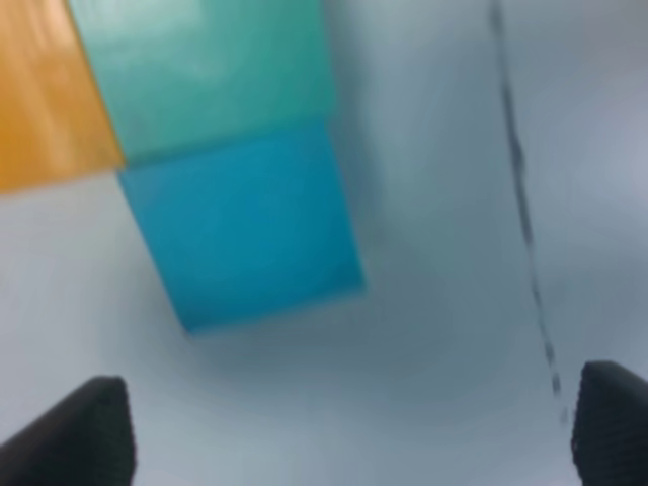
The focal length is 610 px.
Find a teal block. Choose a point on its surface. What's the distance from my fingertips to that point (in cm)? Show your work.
Where the fingertips would meet: pixel (338, 397), depth ≈ 12.0 cm
Teal block: pixel (192, 73), depth ≈ 11.1 cm
Forward = object depth − fingertip depth = 11.1 − 12.0 = -0.9 cm
Right of the fingertips ≈ -2.6 cm
Down from the fingertips ≈ -6.0 cm
Distance = √(forward² + right² + down²) = √((-0.9)² + (-2.6)² + (-6.0)²) = 6.6 cm
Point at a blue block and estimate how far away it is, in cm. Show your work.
Position in the image: (244, 223)
Edge pixels: (150, 253), (344, 204)
Apparent size = √((344 − 150)² + (253 − 204)²) = 200 px
True size ≈ 3.9 cm
Depth = focal length × true size / apparent size = 610 × 3.9 / 200 = 11.9 cm
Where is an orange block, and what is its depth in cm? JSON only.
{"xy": [57, 136], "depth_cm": 11.3}
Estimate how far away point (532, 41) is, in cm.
13.5
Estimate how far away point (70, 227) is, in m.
0.137
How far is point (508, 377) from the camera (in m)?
0.167
